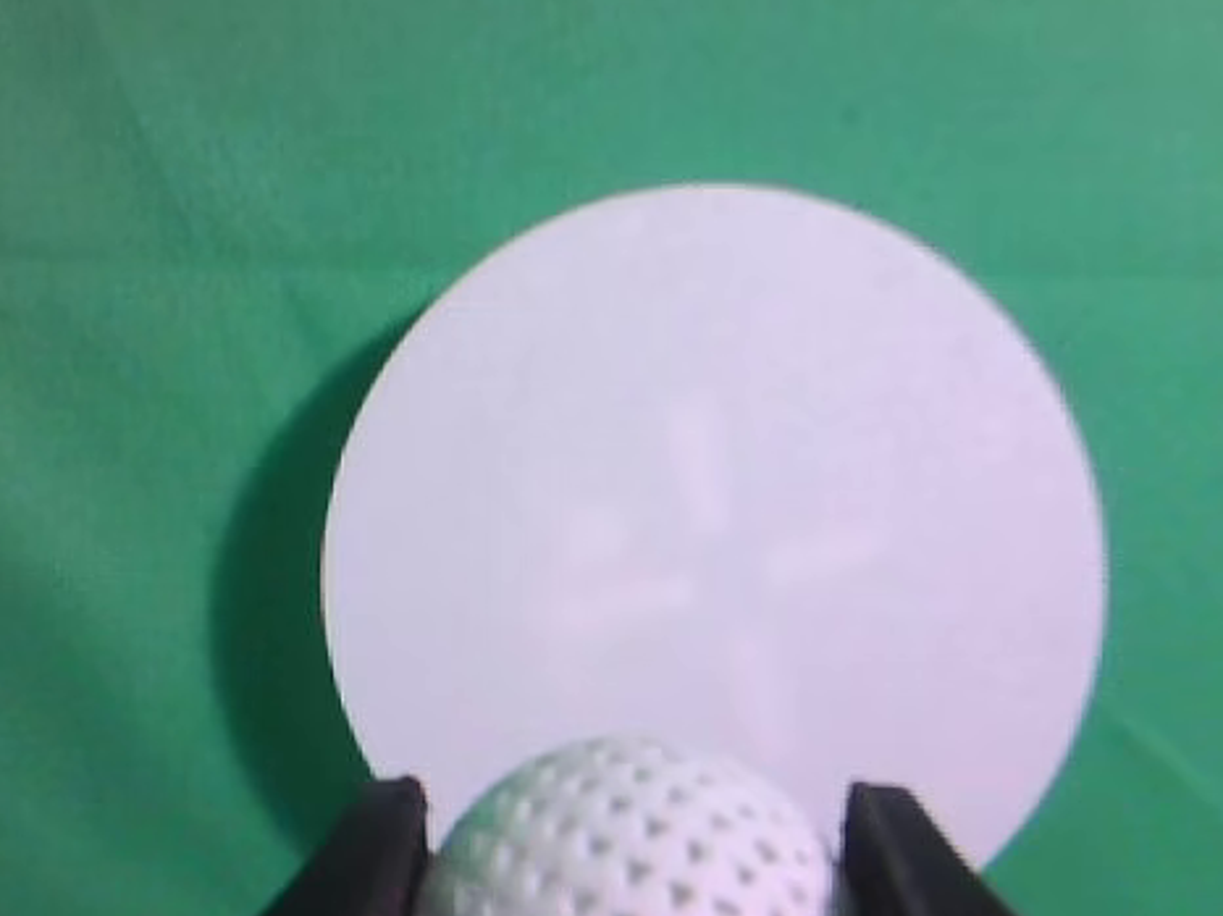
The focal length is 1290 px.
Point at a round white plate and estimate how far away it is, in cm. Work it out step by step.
Pixel: (715, 473)
Edges: (330, 504), (1101, 533)
Size in pixels = √((1101 - 330)² + (533 - 504)²) = 772 px
Physical size ≈ 11.9 cm
Distance = focal length · physical size / size in pixels = 1290 · 11.9 / 772 = 19.9 cm
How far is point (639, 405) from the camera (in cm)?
20.0
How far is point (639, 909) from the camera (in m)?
0.10
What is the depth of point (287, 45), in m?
0.21
